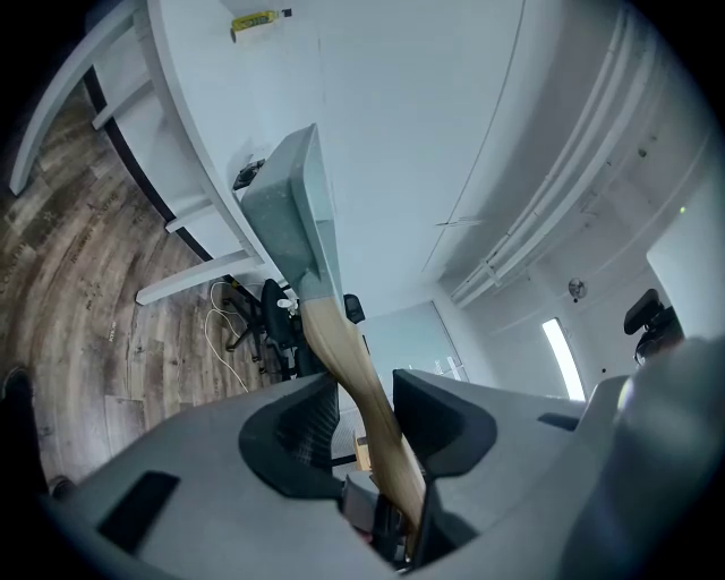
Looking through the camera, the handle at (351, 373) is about 0.10 m away.
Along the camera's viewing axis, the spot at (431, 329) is 2.67 m out.
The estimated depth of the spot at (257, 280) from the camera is 1.61 m.
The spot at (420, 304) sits 2.87 m from the camera.
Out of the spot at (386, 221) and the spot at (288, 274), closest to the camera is the spot at (288, 274).
